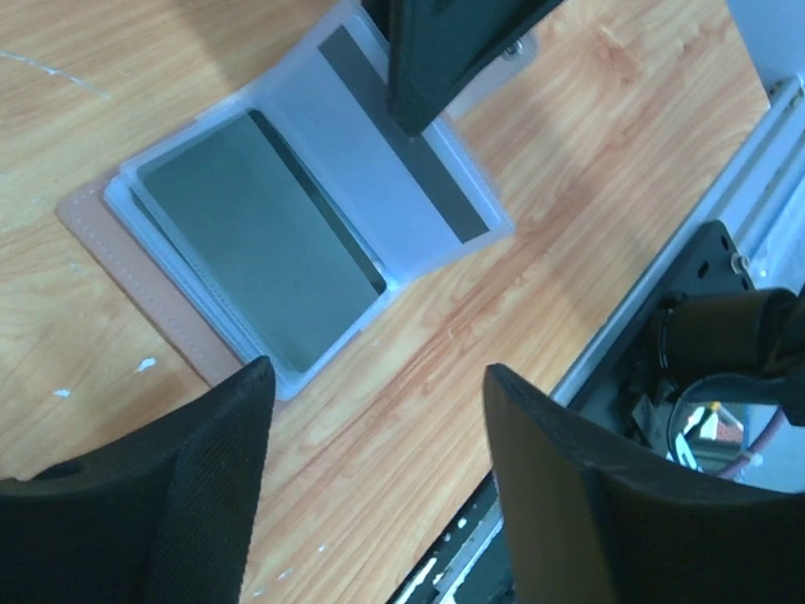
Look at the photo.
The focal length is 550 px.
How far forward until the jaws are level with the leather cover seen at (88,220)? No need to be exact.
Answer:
5 cm
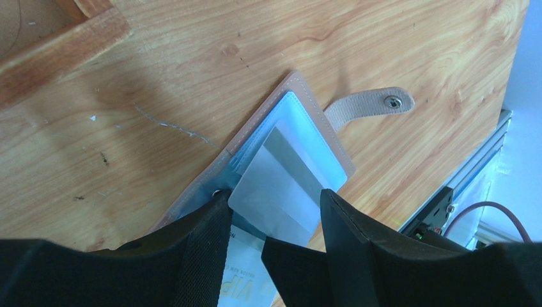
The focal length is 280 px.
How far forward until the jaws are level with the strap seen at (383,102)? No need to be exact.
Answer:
6 cm
